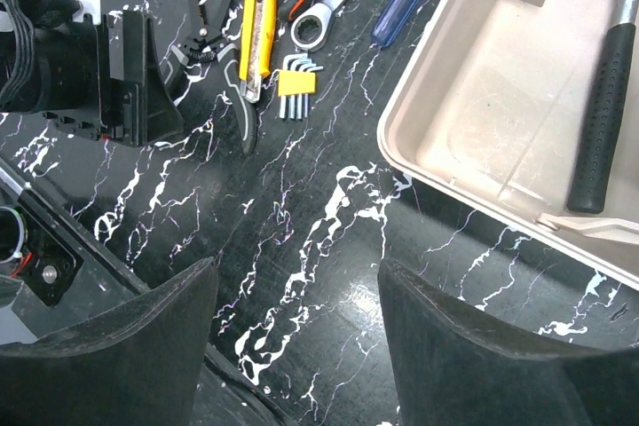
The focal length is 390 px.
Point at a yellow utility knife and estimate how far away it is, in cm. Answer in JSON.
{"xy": [263, 35], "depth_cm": 34.3}
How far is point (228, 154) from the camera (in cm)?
36.8
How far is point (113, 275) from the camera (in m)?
0.410
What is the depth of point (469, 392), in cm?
6.9
